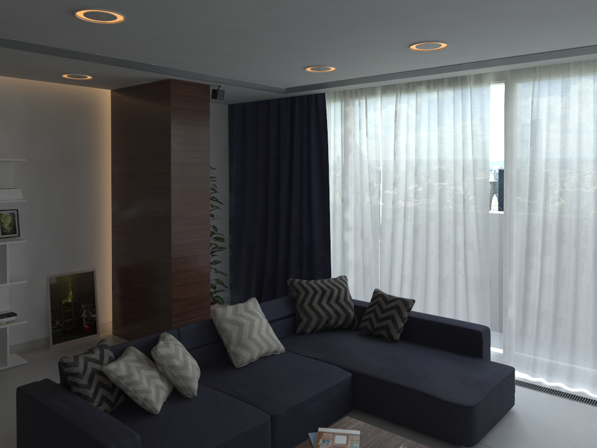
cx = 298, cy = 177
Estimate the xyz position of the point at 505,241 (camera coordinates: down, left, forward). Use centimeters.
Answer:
(55, -181, 449)

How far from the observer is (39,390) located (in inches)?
112

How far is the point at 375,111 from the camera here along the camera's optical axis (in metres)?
5.24

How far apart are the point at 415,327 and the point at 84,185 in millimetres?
3517

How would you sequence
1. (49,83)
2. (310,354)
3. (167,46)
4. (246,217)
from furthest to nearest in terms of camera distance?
1. (246,217)
2. (49,83)
3. (310,354)
4. (167,46)

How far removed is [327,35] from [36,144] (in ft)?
10.6

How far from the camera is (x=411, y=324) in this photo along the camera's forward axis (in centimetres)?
429

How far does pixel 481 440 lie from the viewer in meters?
3.28

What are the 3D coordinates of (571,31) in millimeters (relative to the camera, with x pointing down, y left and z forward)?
(-878, -1634, 3081)

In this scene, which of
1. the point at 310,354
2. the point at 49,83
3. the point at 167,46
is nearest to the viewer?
the point at 167,46

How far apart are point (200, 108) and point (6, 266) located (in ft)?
7.17

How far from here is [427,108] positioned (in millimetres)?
4911

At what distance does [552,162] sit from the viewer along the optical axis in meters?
4.15

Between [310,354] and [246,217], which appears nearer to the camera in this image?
[310,354]

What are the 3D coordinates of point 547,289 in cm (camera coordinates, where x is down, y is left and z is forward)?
(91, -203, 419)

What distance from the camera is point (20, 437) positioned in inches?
114

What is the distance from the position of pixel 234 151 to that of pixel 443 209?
9.28 feet

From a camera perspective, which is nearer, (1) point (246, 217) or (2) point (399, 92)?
(2) point (399, 92)

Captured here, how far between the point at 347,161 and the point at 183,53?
2.35m

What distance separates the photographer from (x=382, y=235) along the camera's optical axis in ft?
17.1

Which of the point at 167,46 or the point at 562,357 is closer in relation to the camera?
the point at 167,46

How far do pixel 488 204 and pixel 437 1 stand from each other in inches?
96.7

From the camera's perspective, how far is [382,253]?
5.22m
